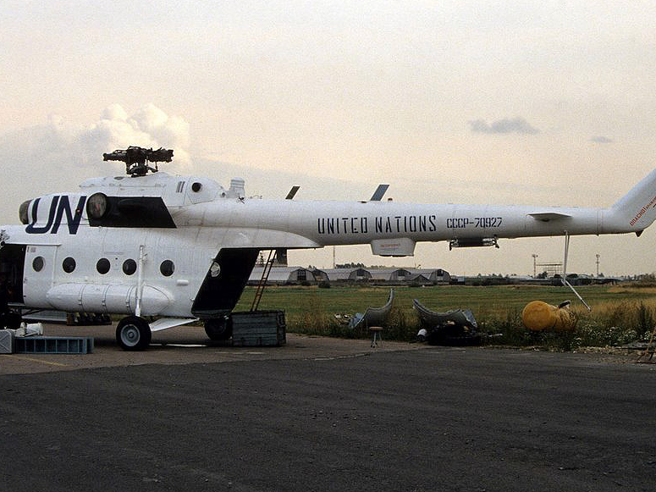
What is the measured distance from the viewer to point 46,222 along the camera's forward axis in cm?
2264

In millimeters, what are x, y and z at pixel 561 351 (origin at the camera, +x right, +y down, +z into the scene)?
(5730, 2595, 20871)

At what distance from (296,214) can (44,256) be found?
23.1ft

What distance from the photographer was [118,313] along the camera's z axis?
68.5ft

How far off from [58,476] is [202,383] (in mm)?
6614

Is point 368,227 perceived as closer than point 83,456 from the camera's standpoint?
No

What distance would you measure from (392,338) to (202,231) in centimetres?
697

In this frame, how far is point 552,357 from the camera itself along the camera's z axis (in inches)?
754

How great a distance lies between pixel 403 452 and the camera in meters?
8.56

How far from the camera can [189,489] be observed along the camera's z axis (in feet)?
23.1

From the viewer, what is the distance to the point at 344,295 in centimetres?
7210

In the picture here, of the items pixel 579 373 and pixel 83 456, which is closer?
pixel 83 456

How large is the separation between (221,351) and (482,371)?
7.28 meters

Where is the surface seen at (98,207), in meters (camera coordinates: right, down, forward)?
(-5.83, -0.97, 21.40)

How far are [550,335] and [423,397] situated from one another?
36.5ft

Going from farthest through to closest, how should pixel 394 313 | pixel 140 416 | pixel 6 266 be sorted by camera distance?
pixel 394 313, pixel 6 266, pixel 140 416

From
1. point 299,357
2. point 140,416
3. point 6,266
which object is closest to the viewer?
point 140,416

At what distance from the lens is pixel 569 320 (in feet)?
74.5

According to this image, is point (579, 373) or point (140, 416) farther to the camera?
point (579, 373)

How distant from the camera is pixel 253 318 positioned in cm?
2212

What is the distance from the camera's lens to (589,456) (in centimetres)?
842

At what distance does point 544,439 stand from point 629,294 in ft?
196

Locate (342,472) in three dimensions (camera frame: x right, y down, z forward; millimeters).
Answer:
(130, 2052, 7714)
